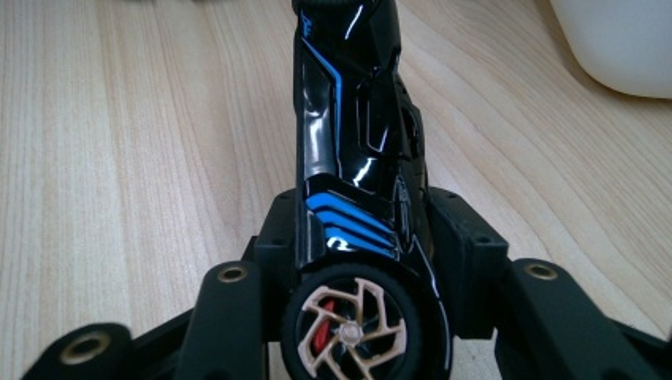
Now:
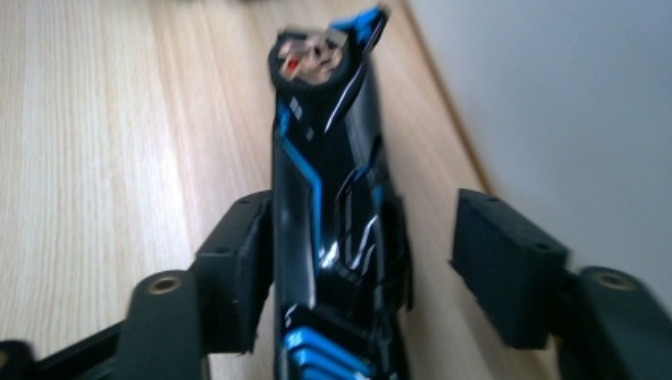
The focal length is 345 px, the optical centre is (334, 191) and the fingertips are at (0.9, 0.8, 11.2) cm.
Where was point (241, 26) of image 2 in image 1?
[193, 26]
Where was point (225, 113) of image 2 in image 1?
[172, 114]
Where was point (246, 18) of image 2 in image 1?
[198, 18]
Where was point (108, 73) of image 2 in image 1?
[47, 77]
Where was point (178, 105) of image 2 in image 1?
[121, 108]
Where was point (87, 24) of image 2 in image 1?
[27, 28]
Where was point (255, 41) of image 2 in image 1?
[207, 41]
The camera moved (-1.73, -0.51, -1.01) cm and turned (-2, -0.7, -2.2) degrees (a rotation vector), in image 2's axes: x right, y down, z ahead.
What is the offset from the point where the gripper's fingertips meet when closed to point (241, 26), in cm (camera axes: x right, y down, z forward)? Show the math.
In image 1: (193, 26)
Lens distortion: small
Corrected for the turn = (193, 26) rotated by (2, 0.7, 2.2) degrees = (202, 6)
Shift in x = 202 - 241 = -39 px
Pixels from centre = 202 - 334 = -132 px
Depth = (focal length * move right - pixels from centre * move ahead) / shift = (345 * (-1.73) - (-132) * (-1.01)) / (-39) = (-596.85 - 133.32) / (-39) = -730.17 / (-39) = 18.7 cm
Right of the camera = (x - centre x) * depth / focal length = (241 - 334) * 18.7 / 345 = -5.0 cm
Down from the camera = (y - centre y) * depth / focal length = (26 - 191) * 18.7 / 345 = -8.9 cm
From the fingertips = (right, down, depth) - fingertips = (-5.0, -8.9, 18.7) - (0.9, 0.8, 11.2) = (-5.9, -9.7, 7.5) cm
Would closing now pinch that exact spot? no
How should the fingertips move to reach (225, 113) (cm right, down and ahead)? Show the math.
In image 1: (172, 114)
Lens distortion: small
Corrected for the turn = (172, 114) rotated by (2, 0.7, 2.2) degrees = (179, 96)
Shift in x = 179 - 225 = -46 px
Pixels from centre = 179 - 334 = -155 px
Depth = (focal length * move right - pixels from centre * move ahead) / shift = (345 * (-1.73) - (-155) * (-1.01)) / (-46) = (-596.85 - 156.55) / (-46) = -753.4 / (-46) = 16.4 cm
Right of the camera = (x - centre x) * depth / focal length = (225 - 334) * 16.4 / 345 = -5.2 cm
Down from the camera = (y - centre y) * depth / focal length = (113 - 191) * 16.4 / 345 = -3.7 cm
From the fingertips = (right, down, depth) - fingertips = (-5.2, -3.7, 16.4) - (0.9, 0.8, 11.2) = (-6.1, -4.5, 5.2) cm
Would closing now pinch that exact spot? no
